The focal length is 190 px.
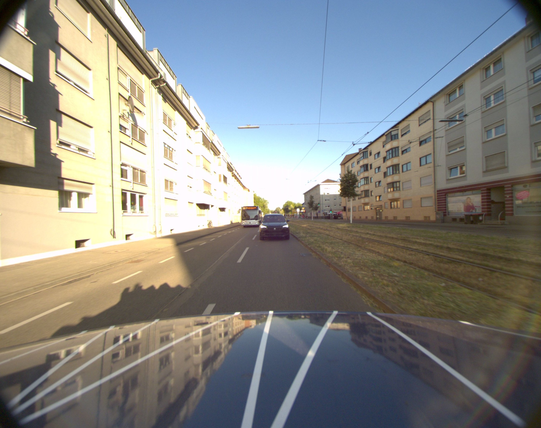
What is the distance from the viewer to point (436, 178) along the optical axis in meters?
23.5

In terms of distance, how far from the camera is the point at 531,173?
1488 cm

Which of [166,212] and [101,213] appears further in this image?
[166,212]

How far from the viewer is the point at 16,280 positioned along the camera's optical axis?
5.06 metres

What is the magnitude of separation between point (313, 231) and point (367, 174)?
30.0m

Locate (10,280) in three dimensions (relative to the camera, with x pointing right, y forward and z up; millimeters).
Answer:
(-6949, 5056, -1713)

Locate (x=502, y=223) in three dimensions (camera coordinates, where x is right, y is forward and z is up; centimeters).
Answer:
(2012, 1651, -65)

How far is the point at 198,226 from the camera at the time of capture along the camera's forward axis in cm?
2202

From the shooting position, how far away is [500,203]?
59.1ft

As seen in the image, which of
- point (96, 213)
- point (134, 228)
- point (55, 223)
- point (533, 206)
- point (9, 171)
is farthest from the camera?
point (533, 206)

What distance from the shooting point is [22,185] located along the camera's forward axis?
642 cm

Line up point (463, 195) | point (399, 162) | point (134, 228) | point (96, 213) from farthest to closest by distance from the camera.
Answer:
point (399, 162), point (463, 195), point (134, 228), point (96, 213)

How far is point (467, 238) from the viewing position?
32.9ft

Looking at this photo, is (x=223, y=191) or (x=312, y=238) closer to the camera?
(x=312, y=238)

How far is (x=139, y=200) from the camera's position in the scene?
42.1ft

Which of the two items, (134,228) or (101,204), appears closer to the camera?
(101,204)

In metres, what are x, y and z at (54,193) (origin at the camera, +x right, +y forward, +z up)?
(-8.39, 7.34, 0.87)

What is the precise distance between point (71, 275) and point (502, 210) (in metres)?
30.5

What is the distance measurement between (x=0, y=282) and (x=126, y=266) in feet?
8.78

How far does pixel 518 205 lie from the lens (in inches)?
635

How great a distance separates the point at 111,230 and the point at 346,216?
51.6m

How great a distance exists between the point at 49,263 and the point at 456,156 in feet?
107

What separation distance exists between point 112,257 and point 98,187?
158 inches
